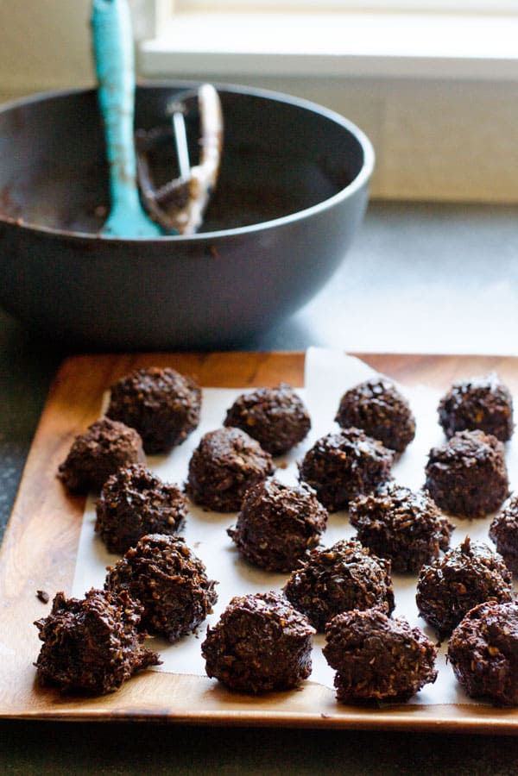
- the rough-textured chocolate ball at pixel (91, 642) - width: 38 mm
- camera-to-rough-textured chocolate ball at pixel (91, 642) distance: 556 mm
